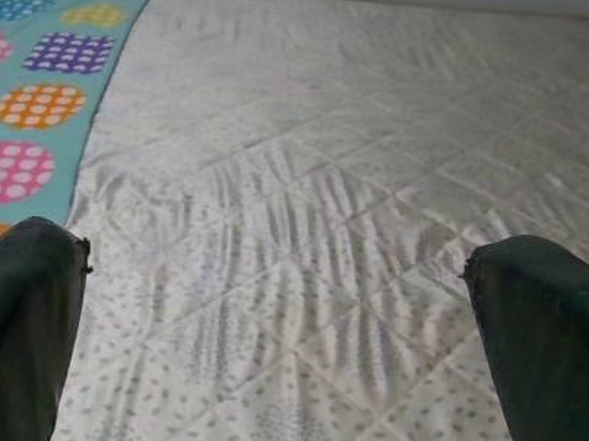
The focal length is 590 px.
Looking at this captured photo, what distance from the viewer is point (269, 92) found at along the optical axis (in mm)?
919

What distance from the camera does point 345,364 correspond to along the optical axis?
536 mm

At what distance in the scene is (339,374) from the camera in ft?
1.73

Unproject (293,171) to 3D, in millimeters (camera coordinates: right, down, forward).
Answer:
(-3, -61, 761)

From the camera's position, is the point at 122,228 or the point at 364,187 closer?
the point at 122,228

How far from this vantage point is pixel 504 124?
0.93 meters

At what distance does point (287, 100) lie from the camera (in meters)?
0.91

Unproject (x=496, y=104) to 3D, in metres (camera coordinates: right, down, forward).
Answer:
(0.316, -0.183, 0.982)

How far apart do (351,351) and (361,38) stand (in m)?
0.74

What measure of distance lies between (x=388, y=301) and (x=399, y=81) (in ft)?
1.69

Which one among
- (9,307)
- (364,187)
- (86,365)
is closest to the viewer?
(9,307)

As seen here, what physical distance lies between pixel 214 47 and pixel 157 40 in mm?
100

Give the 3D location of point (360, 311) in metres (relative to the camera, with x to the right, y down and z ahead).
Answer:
(0.063, 0.089, 0.588)

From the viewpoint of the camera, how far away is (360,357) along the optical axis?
1.786 feet

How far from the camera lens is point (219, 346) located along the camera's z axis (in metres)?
0.53

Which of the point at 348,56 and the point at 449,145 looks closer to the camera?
the point at 449,145

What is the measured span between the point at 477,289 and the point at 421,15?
4.132 ft

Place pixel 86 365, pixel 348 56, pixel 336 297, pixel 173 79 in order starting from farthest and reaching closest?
pixel 348 56
pixel 173 79
pixel 336 297
pixel 86 365

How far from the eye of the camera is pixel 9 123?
2.515 feet

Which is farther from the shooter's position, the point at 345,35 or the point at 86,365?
the point at 345,35

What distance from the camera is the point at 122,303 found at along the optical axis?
556 millimetres

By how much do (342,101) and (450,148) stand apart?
179 mm

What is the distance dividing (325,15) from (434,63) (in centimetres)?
25.9
